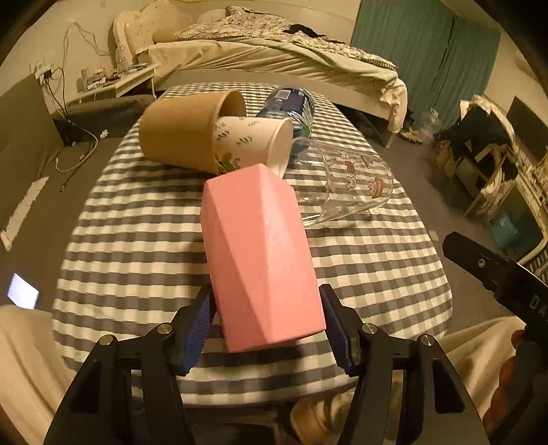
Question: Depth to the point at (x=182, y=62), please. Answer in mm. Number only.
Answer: 941

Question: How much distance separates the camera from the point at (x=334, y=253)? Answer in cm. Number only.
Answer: 17.2

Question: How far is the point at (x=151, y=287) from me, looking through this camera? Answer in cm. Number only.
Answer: 13.4

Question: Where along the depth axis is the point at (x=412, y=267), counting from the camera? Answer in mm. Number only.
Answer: 174

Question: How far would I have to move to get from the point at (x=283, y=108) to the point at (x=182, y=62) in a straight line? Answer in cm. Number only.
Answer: 136.1

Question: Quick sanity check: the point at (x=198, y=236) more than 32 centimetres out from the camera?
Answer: no

